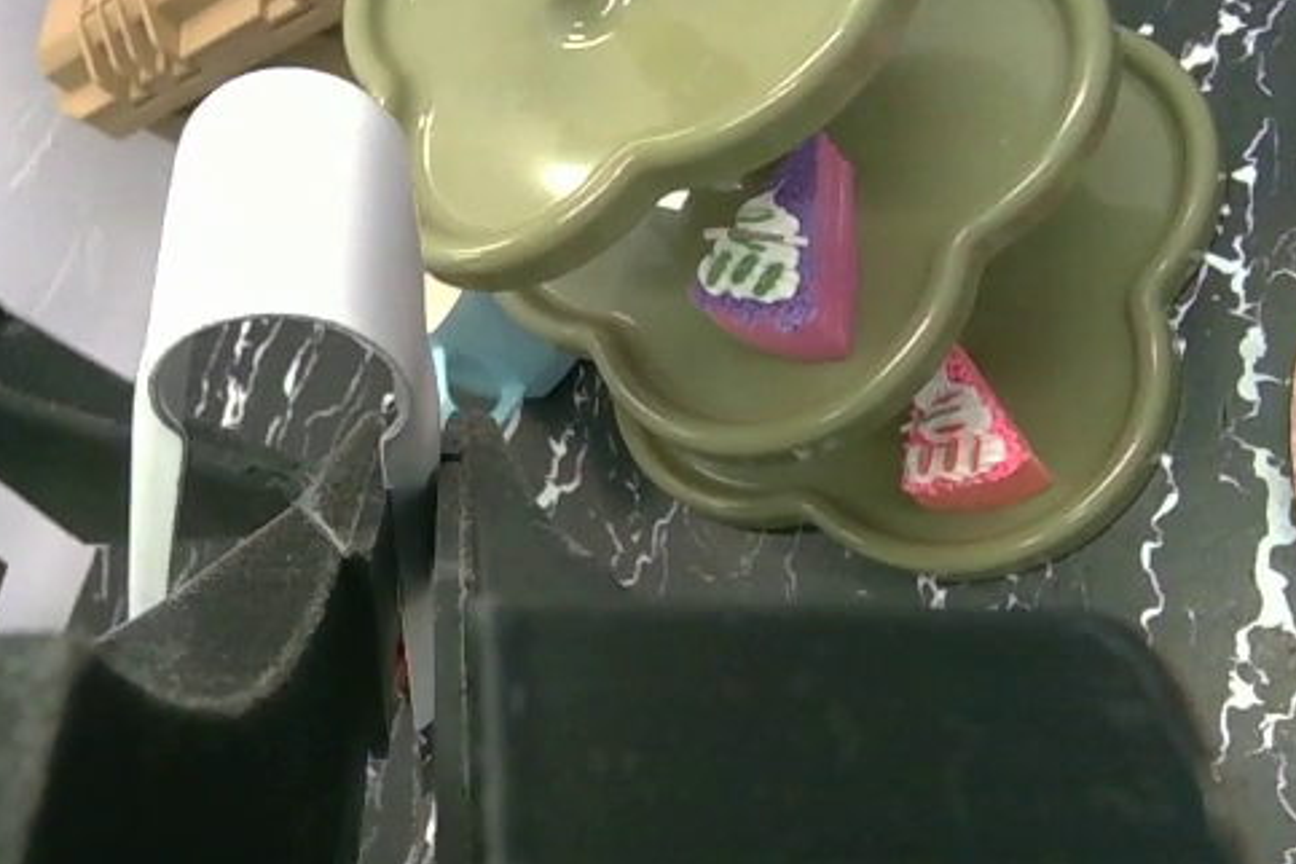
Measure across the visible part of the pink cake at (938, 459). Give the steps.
Real span ~ 4.8 cm
Endpoints: (900, 485), (1007, 414)
Span in the image = sqrt((1007 - 900)**2 + (485 - 414)**2) = 128 px
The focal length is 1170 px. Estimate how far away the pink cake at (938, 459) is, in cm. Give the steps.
Distance = focal length * real span / span in the image = 1170 * 4.8 / 128 = 43.9 cm
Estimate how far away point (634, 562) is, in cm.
55.8
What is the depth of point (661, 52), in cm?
32.8
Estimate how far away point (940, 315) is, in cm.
35.9
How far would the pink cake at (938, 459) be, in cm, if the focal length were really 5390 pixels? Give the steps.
Distance = focal length * real span / span in the image = 5390 * 4.8 / 128 = 202.1 cm
